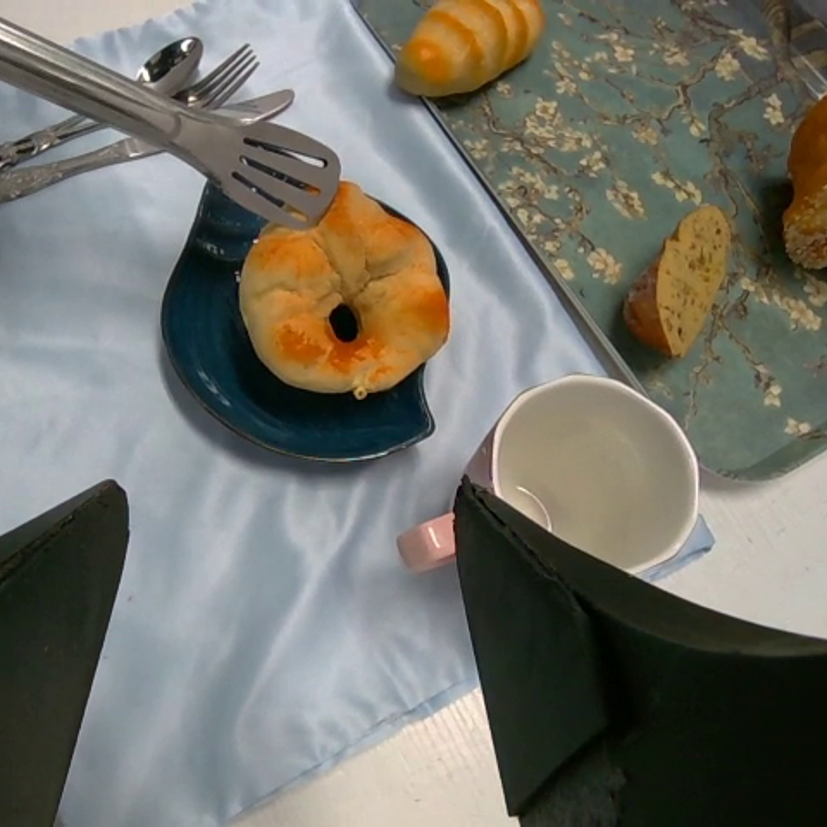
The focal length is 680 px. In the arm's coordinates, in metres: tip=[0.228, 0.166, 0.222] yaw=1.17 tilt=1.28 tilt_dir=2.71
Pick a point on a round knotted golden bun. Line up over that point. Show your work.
Round knotted golden bun: pixel (371, 262)
Going straight down, the gripper lands at: (273, 610)
Error right in the image ≈ 0.043 m
Error up in the image ≈ 0.163 m
Image right, in the arm's axes = (cos(yaw), sin(yaw)) = (cos(1.17), sin(1.17)) = (0.390, 0.921)
Image up, in the arm's axes = (-sin(yaw), cos(yaw)) = (-0.921, 0.390)
Move = error right · image right + error up · image up = 0.043 · (0.390, 0.921) + 0.163 · (-0.921, 0.390) = (-0.133, 0.103) m
Goal = tip + move = (0.228, 0.166) + (-0.133, 0.103) = (0.095, 0.269) m
Length of the move = √((-0.133)² + 0.103²) = 0.168 m
Lined up already (within 0.02 m)? 0.168 ≥ 0.02, so no
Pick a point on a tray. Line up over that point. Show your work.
Tray: pixel (634, 119)
Going straight down, the gripper lands at: (273, 610)
Error right in the image ≈ 0.239 m
Error up in the image ≈ 0.330 m
Image right, in the arm's axes = (cos(yaw), sin(yaw)) = (cos(1.17), sin(1.17)) = (0.390, 0.921)
Image up, in the arm's axes = (-sin(yaw), cos(yaw)) = (-0.921, 0.390)
Move = error right · image right + error up · image up = 0.239 · (0.390, 0.921) + 0.330 · (-0.921, 0.390) = (-0.211, 0.349) m
Goal = tip + move = (0.228, 0.166) + (-0.211, 0.349) = (0.017, 0.515) m
Length of the move = √((-0.211)² + 0.349²) = 0.408 m
Lined up already (within 0.02 m)? 0.408 ≥ 0.02, so no
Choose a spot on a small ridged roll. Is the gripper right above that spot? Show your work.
Small ridged roll: pixel (466, 42)
Going straight down, the gripper lands at: (273, 610)
Error right in the image ≈ 0.109 m
Error up in the image ≈ 0.340 m
Image right, in the arm's axes = (cos(yaw), sin(yaw)) = (cos(1.17), sin(1.17)) = (0.390, 0.921)
Image up, in the arm's axes = (-sin(yaw), cos(yaw)) = (-0.921, 0.390)
Move = error right · image right + error up · image up = 0.109 · (0.390, 0.921) + 0.340 · (-0.921, 0.390) = (-0.271, 0.233) m
Goal = tip + move = (0.228, 0.166) + (-0.271, 0.233) = (-0.043, 0.399) m
Length of the move = √((-0.271)² + 0.233²) = 0.357 m
Lined up (within 0.02 m)? 0.357 ≥ 0.02, so no
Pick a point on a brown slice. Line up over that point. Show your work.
Brown slice: pixel (669, 302)
Going straight down, the gripper lands at: (273, 610)
Error right in the image ≈ 0.210 m
Error up in the image ≈ 0.160 m
Image right, in the arm's axes = (cos(yaw), sin(yaw)) = (cos(1.17), sin(1.17)) = (0.390, 0.921)
Image up, in the arm's axes = (-sin(yaw), cos(yaw)) = (-0.921, 0.390)
Move = error right · image right + error up · image up = 0.210 · (0.390, 0.921) + 0.160 · (-0.921, 0.390) = (-0.065, 0.256) m
Goal = tip + move = (0.228, 0.166) + (-0.065, 0.256) = (0.163, 0.422) m
Length of the move = √((-0.065)² + 0.256²) = 0.264 m
Lined up already (within 0.02 m)? 0.264 ≥ 0.02, so no
